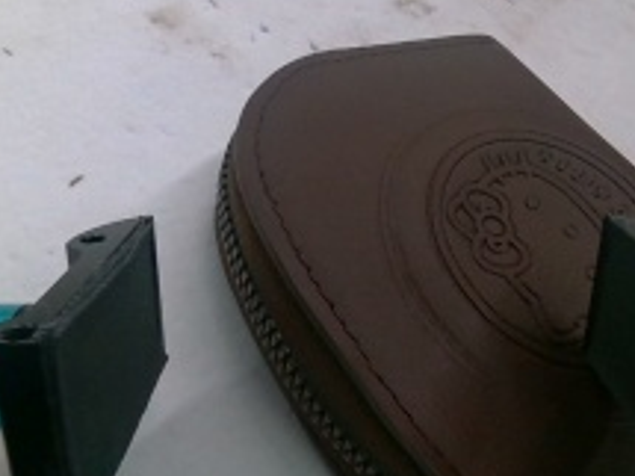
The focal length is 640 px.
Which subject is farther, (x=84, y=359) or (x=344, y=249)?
(x=344, y=249)

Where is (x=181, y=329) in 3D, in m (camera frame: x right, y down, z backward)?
(-0.025, 0.017, -0.116)

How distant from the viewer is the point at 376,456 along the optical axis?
0.09m

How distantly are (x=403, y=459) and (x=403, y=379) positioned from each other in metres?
0.01

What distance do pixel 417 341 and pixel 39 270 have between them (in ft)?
0.23

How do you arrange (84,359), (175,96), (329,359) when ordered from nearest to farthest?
(84,359) < (329,359) < (175,96)

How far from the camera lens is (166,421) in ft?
0.35

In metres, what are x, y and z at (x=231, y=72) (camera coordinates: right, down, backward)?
(-0.021, -0.041, -0.158)

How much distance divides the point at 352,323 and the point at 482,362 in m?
0.02

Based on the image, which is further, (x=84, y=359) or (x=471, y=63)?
(x=471, y=63)

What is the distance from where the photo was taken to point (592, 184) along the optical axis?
12.8 centimetres

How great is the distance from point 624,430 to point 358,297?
0.145 feet

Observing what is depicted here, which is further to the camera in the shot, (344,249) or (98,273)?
(344,249)

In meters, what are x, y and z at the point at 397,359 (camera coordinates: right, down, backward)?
(0.011, 0.017, -0.090)

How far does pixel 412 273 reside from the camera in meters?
0.10

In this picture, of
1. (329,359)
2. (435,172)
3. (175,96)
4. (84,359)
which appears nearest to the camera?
(84,359)

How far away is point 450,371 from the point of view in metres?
0.09

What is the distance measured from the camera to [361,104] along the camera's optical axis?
4.98 inches

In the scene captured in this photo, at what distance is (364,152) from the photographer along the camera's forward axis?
4.51 inches

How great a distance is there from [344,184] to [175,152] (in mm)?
48

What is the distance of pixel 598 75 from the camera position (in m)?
0.20

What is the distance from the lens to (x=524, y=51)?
196mm

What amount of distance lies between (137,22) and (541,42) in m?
0.12
